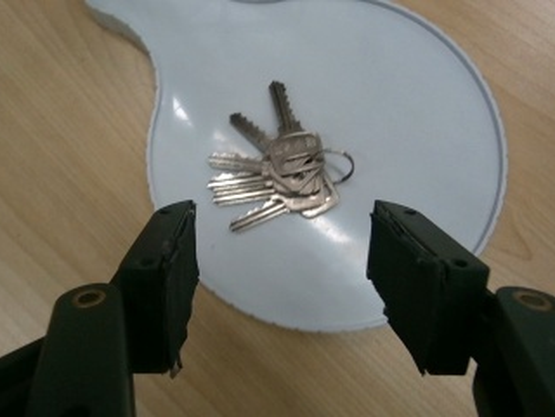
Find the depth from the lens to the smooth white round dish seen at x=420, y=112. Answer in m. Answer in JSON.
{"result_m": 0.190}

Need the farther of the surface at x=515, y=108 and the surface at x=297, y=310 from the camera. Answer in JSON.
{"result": "surface at x=515, y=108"}

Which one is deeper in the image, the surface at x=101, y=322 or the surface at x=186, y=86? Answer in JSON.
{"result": "surface at x=186, y=86"}

